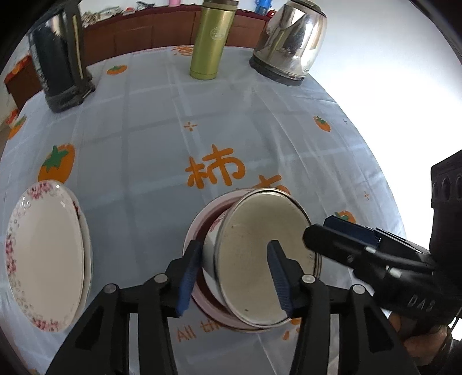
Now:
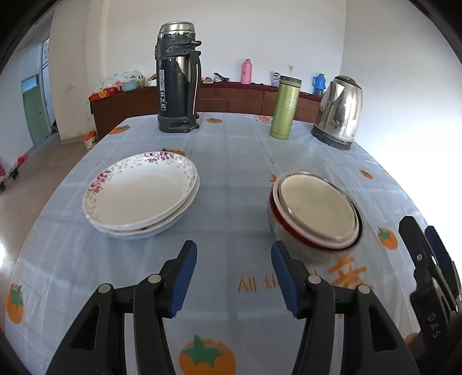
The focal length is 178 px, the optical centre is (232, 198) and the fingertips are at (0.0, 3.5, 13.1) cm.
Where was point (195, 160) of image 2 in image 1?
[86, 160]
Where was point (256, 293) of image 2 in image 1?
[197, 339]
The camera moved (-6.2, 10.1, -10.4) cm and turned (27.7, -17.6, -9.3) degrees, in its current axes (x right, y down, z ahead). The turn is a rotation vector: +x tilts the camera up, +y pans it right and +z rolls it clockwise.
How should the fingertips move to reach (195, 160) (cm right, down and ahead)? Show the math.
Same point in image 1: (86, 160)
Lens distortion: too large to triangulate
Depth: about 35.9 cm
Right of the camera: about -7.7 cm
Down from the camera: about -8.0 cm
Offset = (right, down, depth) - fingertips = (-7.7, -8.0, 35.9) - (0.0, 3.5, 13.1) = (-7.7, -11.5, 22.8) cm
Would closing now pinch that exact spot? no
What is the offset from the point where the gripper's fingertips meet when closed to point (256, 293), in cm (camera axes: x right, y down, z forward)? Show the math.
Same point in image 1: (197, 339)
Lens distortion: too large to triangulate
Depth: about 17.3 cm
Right of the camera: about 2.6 cm
Down from the camera: about 10.3 cm
Offset = (right, down, depth) - fingertips = (2.6, 10.3, 17.3) - (0.0, 3.5, 13.1) = (2.6, 6.8, 4.2) cm
Would closing now pinch that exact spot? no
